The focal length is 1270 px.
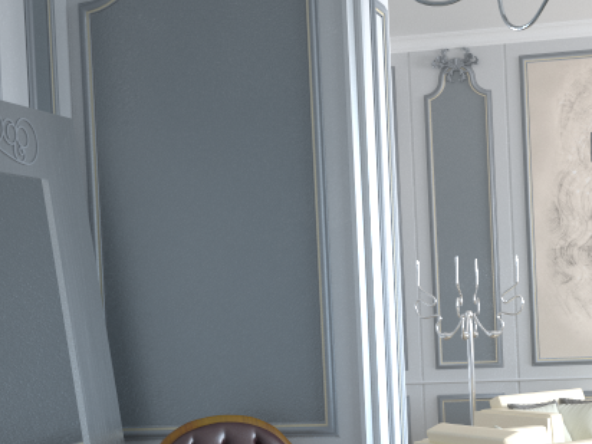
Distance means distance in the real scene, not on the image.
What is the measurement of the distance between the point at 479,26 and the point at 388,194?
11.5ft

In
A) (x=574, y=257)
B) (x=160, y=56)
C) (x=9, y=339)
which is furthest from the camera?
(x=574, y=257)

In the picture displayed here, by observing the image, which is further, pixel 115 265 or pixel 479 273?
pixel 479 273

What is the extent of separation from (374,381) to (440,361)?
3.67m

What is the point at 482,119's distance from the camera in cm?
761

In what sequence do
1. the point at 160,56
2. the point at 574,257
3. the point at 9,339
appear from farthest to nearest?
the point at 574,257 > the point at 160,56 > the point at 9,339

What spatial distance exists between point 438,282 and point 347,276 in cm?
368

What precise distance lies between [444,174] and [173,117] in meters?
3.65

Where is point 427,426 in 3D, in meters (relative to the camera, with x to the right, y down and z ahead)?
(0.79, 1.23, 7.63)

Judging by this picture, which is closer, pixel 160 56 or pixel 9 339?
pixel 9 339

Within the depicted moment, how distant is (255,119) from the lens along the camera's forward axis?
4166 mm

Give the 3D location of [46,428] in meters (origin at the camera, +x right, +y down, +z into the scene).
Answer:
(-0.72, 0.60, 3.77)

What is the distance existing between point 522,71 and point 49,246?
4219mm

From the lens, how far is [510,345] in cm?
749

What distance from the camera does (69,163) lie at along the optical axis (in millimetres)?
4182

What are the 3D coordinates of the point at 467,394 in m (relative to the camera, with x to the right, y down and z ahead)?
(1.03, 1.03, 7.56)

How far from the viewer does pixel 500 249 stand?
7534 mm

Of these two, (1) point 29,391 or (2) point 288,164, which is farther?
(2) point 288,164

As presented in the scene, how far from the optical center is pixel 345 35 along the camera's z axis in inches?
160

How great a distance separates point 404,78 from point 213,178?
3763mm

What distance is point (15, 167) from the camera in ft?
12.7

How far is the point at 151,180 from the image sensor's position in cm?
427

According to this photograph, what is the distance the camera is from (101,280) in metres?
4.31
